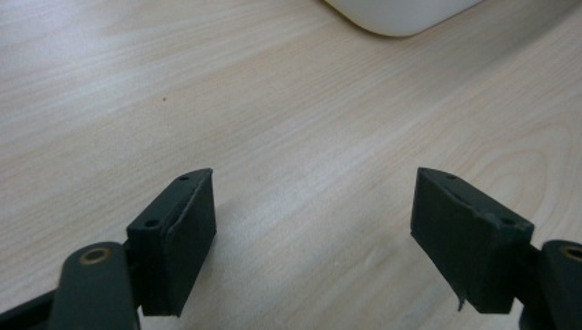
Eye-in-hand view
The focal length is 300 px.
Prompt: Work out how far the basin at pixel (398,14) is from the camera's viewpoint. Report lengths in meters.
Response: 0.159 m, roughly.

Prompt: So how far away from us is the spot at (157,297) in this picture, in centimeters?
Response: It's roughly 6.4 cm from the lens.

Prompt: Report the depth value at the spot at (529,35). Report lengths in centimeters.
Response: Maybe 19.9 cm.

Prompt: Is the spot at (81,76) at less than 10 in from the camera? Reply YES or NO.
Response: YES

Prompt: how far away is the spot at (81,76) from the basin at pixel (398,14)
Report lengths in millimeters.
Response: Best guess: 162 mm.

